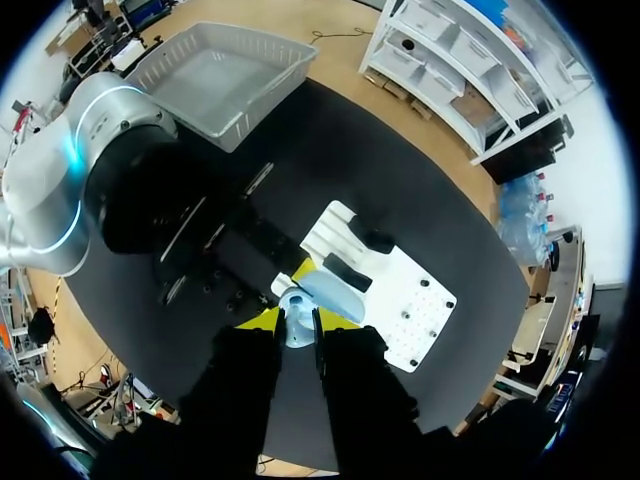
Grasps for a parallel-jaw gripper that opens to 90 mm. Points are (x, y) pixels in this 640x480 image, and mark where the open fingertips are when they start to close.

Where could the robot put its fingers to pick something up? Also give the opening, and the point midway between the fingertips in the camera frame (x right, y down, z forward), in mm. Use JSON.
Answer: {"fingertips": [[356, 251], [372, 223]], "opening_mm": 48, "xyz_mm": [81, 6, 294]}

